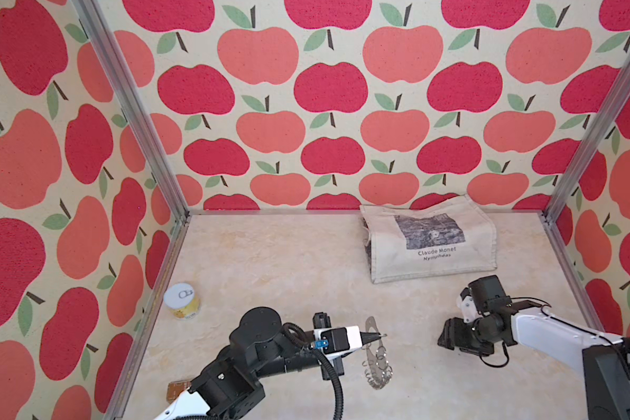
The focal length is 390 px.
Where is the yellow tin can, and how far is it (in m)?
(182, 298), 0.971 m
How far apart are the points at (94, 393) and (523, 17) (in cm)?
126.2
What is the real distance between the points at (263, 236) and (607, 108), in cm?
98.2
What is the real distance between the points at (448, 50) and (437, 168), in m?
0.34
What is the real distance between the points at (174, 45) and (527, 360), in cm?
111.1
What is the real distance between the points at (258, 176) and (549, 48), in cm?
82.9
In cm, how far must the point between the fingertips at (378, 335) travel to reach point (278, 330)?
18.8
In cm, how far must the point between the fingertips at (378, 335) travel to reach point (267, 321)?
19.7
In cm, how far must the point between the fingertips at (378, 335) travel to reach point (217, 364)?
25.2
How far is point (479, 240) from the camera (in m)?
1.07
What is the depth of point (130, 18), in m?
0.85
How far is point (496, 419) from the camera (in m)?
0.83
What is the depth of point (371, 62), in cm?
94.0
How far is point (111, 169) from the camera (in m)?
0.91
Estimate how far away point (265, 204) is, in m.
1.28
